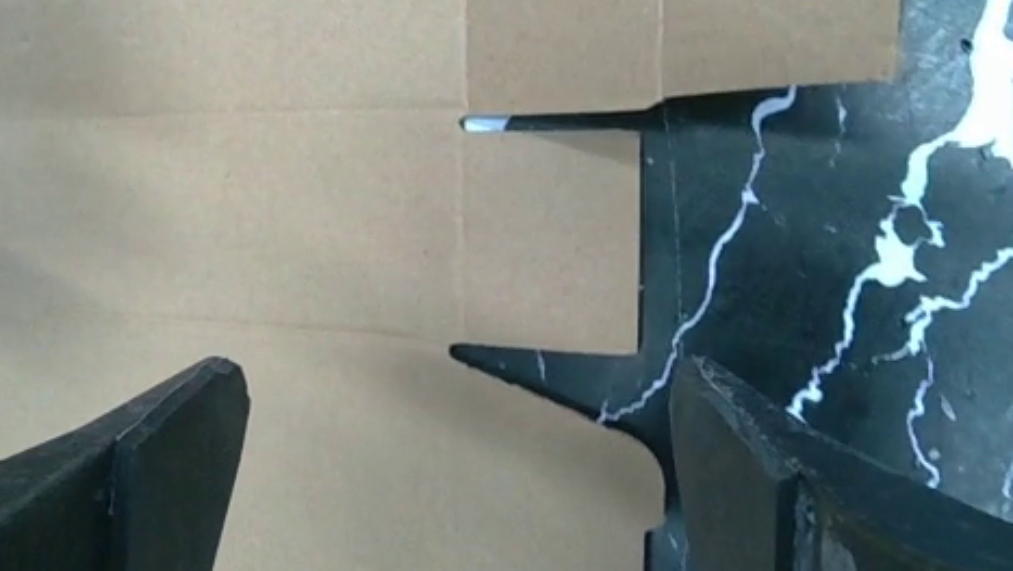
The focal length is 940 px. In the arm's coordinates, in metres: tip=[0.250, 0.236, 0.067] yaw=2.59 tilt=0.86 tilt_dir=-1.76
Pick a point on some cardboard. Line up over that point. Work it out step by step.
Cardboard: pixel (187, 194)
Where the gripper would land: (554, 331)
Gap right in the picture ≈ -0.091 m
Gap up in the picture ≈ 0.028 m
Picture right, in the arm's axes = (cos(yaw), sin(yaw)) = (cos(2.59), sin(2.59)) = (-0.852, 0.524)
Picture up, in the arm's axes = (-sin(yaw), cos(yaw)) = (-0.524, -0.852)
Move = gap right · picture right + gap up · picture up = -0.091 · (-0.852, 0.524) + 0.028 · (-0.524, -0.852) = (0.063, -0.072) m
Target = tip + move = (0.250, 0.236) + (0.063, -0.072) = (0.313, 0.164) m
Distance to move = √(0.063² + (-0.072)²) = 0.096 m
Lined up before moving (within 0.02 m)? 0.096 ≥ 0.02, so no
